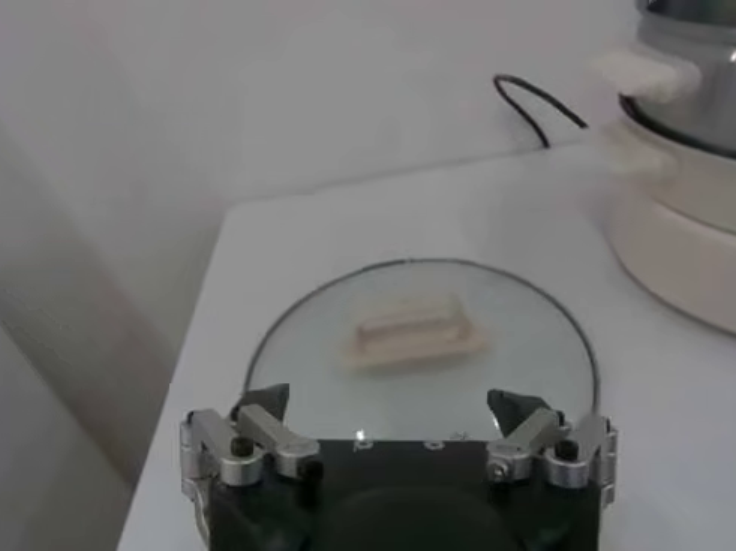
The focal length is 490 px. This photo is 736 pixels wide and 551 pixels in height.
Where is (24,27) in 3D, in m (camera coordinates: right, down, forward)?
(-0.384, -0.277, 0.543)

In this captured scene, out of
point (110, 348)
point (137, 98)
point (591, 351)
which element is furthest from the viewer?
point (110, 348)

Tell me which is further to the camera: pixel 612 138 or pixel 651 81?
pixel 612 138

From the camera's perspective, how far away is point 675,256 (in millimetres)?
392

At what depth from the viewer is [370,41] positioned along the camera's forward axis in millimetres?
591

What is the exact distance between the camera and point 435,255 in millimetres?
530

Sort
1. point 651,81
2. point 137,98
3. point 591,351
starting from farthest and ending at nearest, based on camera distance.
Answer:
point 137,98 → point 591,351 → point 651,81

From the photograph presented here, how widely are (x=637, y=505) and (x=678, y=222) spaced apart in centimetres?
21.2

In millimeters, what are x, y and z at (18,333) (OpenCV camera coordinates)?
(-561, 93, 779)

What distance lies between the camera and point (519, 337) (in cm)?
41.3

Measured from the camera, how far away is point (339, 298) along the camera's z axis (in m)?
0.486

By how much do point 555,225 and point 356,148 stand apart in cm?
27.9

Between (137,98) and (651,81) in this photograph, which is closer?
(651,81)

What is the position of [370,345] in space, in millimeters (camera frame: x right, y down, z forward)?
(2, 54, 385)

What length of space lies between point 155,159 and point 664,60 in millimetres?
574

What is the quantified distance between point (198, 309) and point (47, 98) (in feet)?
1.091

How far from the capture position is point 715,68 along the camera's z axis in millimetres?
308

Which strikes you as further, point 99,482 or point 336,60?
point 99,482

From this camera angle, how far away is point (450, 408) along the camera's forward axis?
0.371 m

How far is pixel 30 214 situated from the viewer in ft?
2.191

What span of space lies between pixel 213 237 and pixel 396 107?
0.318m

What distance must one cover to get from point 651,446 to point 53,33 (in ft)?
2.311

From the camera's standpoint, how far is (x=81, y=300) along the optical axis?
755 millimetres
